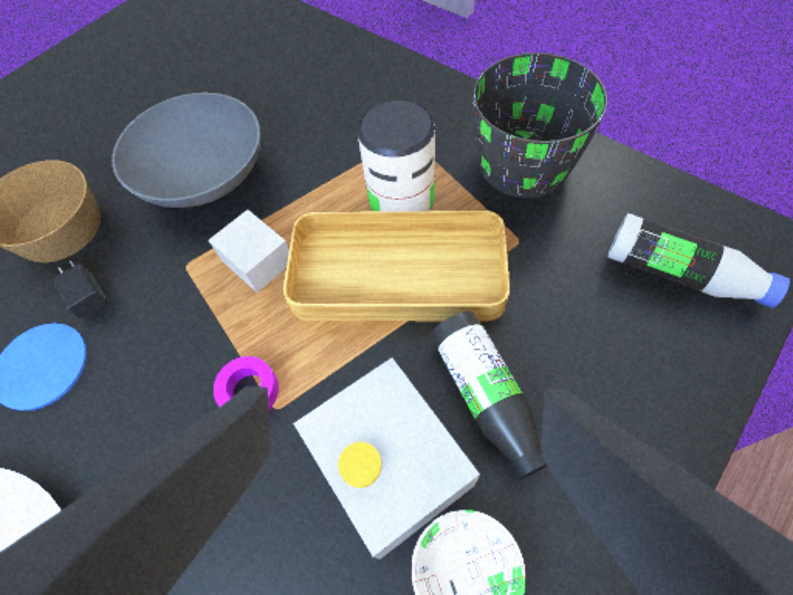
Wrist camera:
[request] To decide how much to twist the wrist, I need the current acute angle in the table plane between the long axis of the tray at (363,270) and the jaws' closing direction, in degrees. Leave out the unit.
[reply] 1
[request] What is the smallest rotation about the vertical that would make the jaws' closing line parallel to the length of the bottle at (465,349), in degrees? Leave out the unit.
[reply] 65
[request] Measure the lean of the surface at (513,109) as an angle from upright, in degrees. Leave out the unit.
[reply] 10
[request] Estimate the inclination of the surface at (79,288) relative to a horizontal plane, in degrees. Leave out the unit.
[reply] 1
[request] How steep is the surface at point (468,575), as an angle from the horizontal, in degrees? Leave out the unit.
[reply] 0
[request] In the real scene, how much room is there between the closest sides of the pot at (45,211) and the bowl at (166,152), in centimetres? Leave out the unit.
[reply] 3.1
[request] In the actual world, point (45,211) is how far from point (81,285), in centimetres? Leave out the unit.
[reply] 15.1
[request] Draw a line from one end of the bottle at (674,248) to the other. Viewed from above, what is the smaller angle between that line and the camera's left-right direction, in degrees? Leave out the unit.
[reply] 28
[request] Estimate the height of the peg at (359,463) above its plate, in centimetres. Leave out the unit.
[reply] 0.9
